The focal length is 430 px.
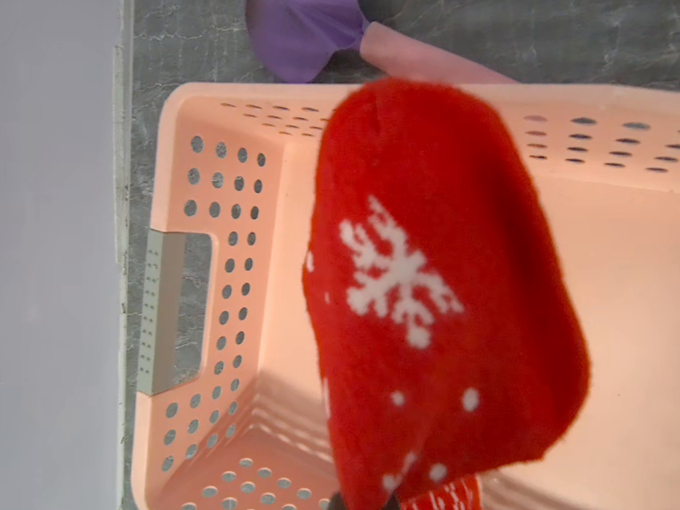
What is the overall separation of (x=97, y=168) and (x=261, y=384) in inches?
9.80

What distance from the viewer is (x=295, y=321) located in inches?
10.79

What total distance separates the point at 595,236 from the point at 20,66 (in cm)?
40.5

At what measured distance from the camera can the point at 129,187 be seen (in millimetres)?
346

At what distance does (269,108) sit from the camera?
197 mm

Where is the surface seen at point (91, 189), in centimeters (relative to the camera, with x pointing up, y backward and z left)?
(5.4, -39.2, 22.1)

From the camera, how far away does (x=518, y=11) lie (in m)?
0.213

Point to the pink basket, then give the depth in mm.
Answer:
(158, 458), 230 mm

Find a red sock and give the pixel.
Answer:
(430, 295)

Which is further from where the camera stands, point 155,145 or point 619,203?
point 155,145

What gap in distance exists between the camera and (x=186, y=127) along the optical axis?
0.684 ft

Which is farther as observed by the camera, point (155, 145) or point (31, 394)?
point (31, 394)

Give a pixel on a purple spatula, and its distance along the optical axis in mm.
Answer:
[303,10], 241 mm

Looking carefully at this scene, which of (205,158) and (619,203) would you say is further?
(205,158)

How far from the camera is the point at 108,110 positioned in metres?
0.397

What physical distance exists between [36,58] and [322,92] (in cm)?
29.8

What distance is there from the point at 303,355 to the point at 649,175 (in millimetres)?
201

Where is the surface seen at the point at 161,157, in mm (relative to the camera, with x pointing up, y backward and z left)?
(43, -209, 85)

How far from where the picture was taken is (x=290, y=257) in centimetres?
27.3

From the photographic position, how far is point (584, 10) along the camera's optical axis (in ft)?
0.656
